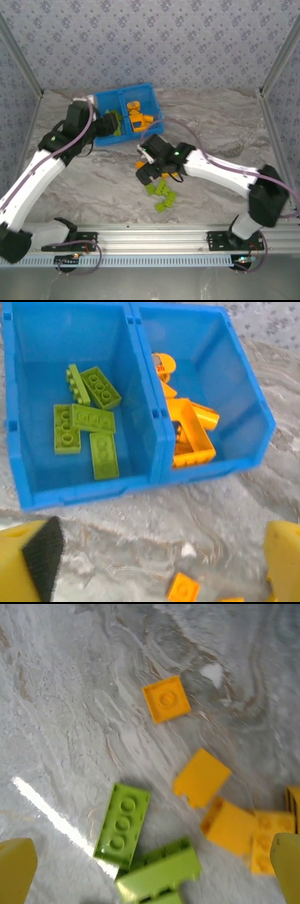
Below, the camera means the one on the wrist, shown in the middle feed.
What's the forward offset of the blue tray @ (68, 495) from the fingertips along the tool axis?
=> Looks like 172 mm.
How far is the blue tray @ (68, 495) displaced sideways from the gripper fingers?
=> 98 mm to the left, approximately.
